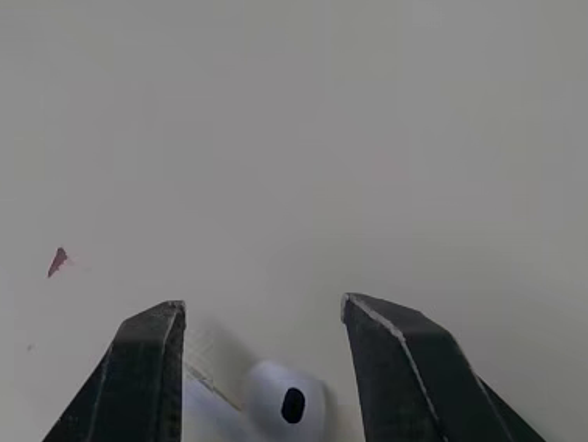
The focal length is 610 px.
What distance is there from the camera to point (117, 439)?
6.2cm

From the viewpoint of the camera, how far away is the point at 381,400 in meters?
0.08

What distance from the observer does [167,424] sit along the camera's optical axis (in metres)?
0.07

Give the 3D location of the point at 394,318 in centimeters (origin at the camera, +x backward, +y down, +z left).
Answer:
(-8.4, 1.3, -1.3)

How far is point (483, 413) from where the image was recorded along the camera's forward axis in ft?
0.22

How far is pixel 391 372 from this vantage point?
0.08 metres

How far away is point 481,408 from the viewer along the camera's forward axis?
6.7cm

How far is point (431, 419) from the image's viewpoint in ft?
0.22

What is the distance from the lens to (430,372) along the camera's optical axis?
0.233ft

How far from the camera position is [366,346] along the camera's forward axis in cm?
8.9
